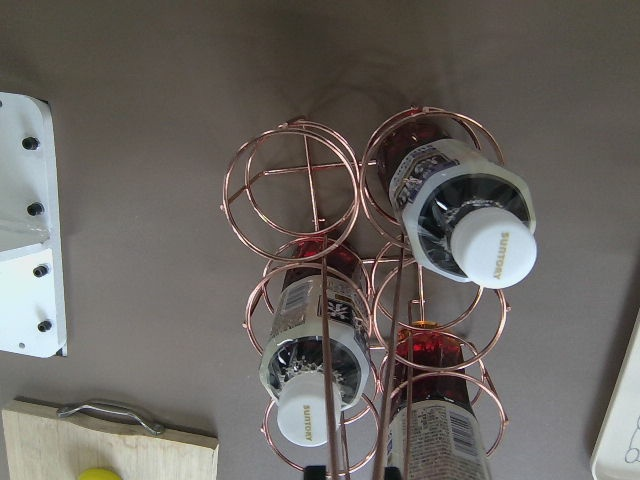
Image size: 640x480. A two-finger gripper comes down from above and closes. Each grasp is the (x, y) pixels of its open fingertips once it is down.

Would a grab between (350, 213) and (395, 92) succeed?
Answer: No

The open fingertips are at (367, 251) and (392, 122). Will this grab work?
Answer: No

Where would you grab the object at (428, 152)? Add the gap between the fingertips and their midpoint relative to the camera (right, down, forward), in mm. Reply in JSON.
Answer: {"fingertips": [[470, 299], [519, 153]], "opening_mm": 77, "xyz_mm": [85, -6, 229]}

